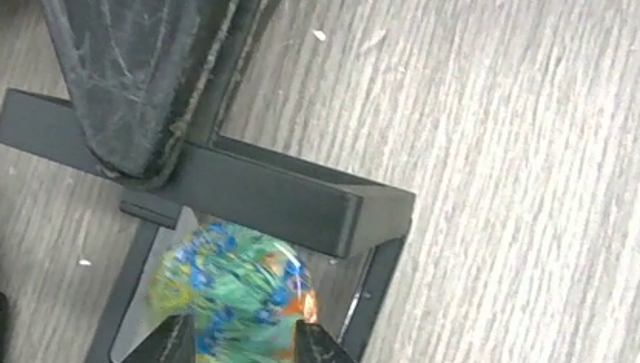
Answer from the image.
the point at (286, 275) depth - 151 mm.
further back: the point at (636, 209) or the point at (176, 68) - The point at (636, 209).
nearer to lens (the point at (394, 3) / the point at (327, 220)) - The point at (327, 220).
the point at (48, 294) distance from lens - 185 mm.
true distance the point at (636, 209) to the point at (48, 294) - 166 mm.
